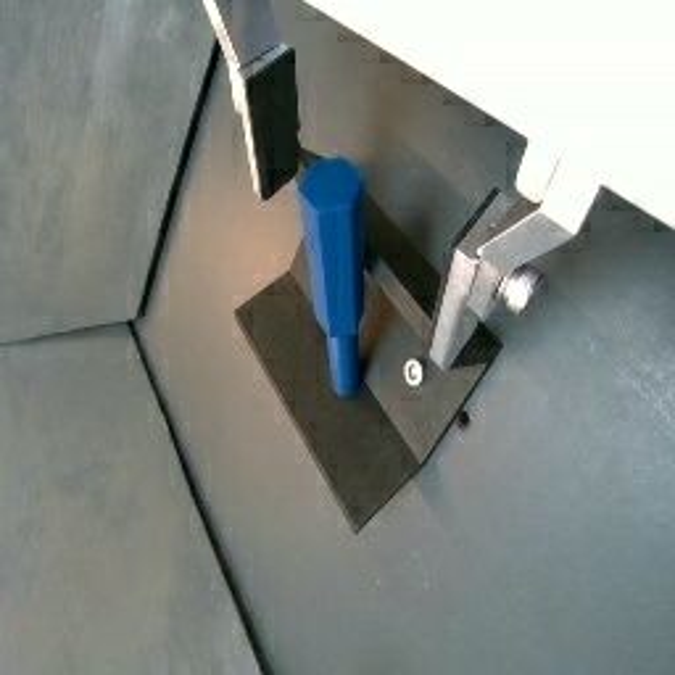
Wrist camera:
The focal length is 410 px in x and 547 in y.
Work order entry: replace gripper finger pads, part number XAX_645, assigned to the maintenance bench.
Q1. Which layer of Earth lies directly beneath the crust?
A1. The mantle

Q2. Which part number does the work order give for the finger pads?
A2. The work order gives part number XAX_645.

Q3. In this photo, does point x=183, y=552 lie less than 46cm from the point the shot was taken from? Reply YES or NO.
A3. YES

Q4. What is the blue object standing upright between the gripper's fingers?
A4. It is a blue peg with a thick, faceted upper part and a narrower lower end.

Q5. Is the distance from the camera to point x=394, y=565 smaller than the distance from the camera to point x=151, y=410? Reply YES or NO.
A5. YES

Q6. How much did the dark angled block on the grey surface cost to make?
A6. I can't tell what it cost to make from the photo.

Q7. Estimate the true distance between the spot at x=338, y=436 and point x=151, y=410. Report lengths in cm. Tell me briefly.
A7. Roughly 23.3cm in a straight line.

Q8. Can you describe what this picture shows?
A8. A robot gripper's two fingers are on either side of an upright blue peg, which stands at a dark angled block on a grey surface.

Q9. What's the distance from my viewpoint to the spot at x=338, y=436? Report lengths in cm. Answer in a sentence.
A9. It's 20.7cm away.

